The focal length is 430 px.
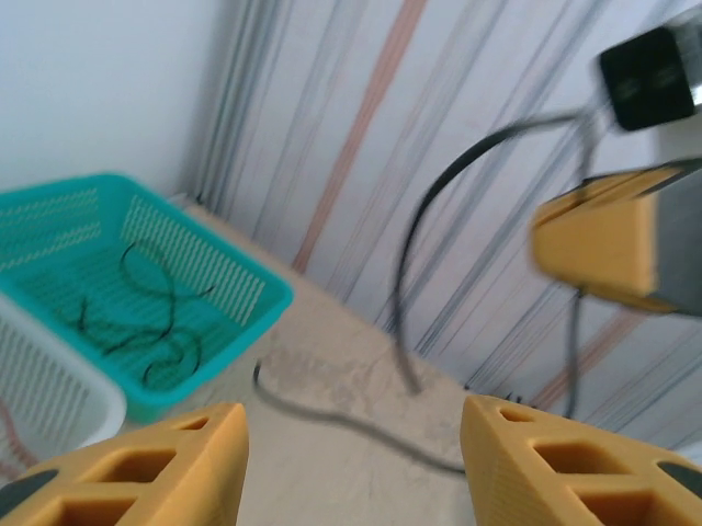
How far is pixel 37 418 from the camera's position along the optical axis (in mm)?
408

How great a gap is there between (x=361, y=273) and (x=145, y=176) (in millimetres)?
459

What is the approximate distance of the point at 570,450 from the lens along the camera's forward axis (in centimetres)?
7.0

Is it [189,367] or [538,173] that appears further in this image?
[538,173]

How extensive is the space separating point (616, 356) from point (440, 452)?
1.092 feet

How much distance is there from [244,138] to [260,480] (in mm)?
613

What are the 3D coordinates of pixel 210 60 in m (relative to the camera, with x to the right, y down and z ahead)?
(-0.256, -0.374, 0.796)

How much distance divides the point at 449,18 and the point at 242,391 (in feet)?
1.972

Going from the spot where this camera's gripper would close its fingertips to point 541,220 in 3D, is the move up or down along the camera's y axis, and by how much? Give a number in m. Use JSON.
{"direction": "up", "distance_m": 0.050}

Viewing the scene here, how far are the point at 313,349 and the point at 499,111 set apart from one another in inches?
18.04

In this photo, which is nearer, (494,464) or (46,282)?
(494,464)

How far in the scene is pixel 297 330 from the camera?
27.17 inches

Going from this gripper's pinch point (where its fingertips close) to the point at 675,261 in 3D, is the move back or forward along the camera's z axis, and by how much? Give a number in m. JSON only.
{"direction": "forward", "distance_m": 0.059}

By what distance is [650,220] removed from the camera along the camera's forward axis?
0.486 ft

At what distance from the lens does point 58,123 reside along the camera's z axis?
60.7 cm

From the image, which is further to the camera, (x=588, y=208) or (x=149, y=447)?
(x=588, y=208)

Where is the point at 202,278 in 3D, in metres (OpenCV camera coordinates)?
(-0.215, 0.028, 0.638)

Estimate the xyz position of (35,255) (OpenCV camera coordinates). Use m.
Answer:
(-0.422, -0.006, 0.574)

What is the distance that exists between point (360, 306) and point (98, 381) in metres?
0.539

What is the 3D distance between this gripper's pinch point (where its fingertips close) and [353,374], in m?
0.587

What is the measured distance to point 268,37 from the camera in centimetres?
74.3

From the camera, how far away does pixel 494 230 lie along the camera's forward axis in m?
0.697

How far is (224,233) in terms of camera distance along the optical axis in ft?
2.766

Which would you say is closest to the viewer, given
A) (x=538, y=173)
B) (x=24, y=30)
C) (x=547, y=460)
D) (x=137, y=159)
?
(x=547, y=460)

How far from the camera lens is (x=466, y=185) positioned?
0.691 m

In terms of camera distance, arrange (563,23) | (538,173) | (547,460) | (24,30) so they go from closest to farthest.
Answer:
(547,460) → (24,30) → (563,23) → (538,173)

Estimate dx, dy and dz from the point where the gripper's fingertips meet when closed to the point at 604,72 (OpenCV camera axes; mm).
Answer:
(120, -122, 105)
